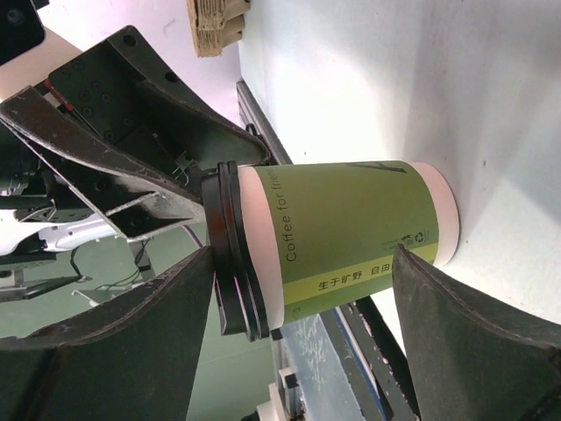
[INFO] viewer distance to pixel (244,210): 15.0 cm
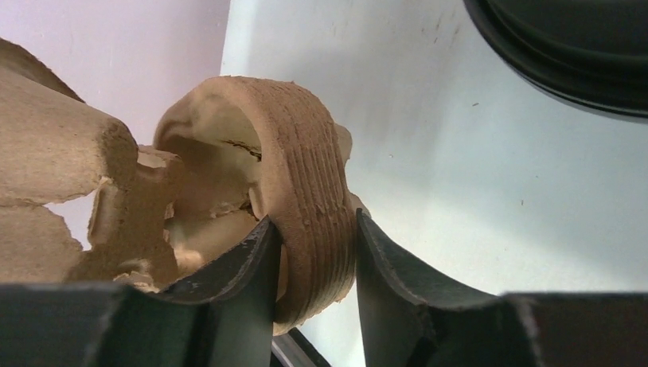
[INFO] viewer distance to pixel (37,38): 34.3 cm
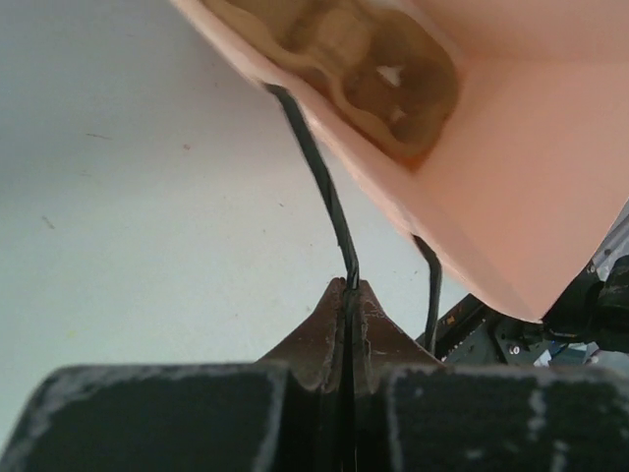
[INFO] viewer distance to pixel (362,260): 38.8 cm
